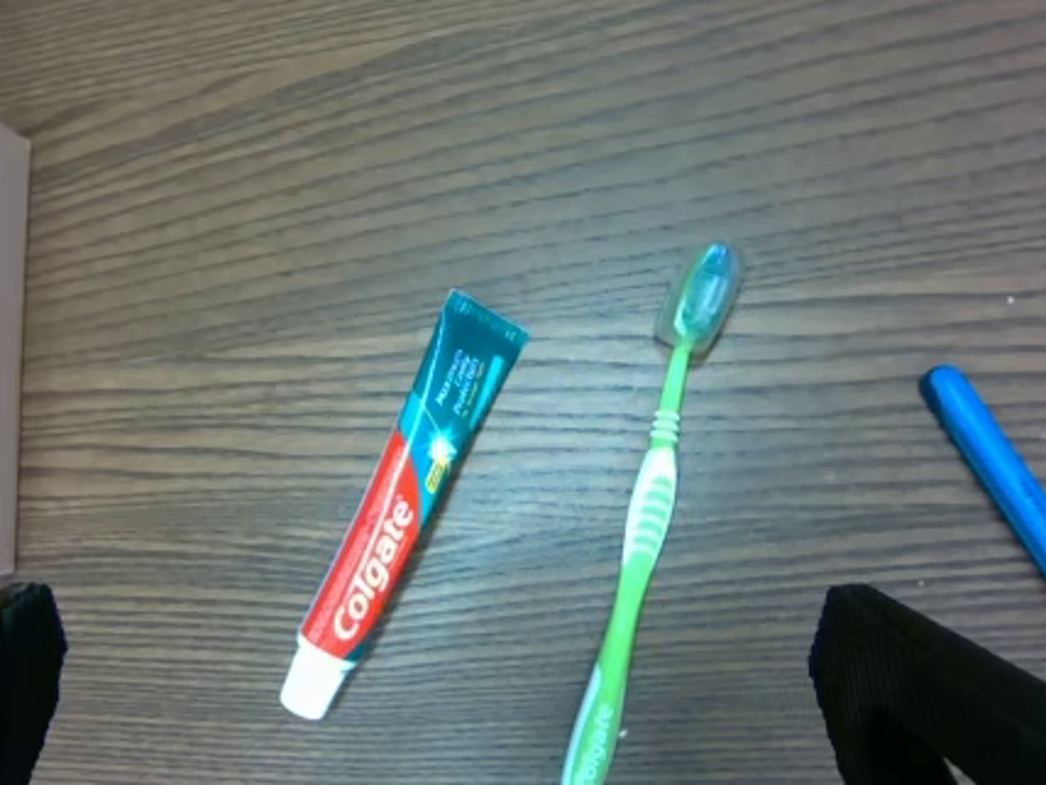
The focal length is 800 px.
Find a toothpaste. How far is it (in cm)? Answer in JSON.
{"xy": [472, 348], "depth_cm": 26.8}
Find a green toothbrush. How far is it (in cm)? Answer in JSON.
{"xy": [702, 299], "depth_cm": 24.8}
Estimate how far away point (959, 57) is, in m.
0.266
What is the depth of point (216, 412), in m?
0.300
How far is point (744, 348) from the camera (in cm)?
26.1
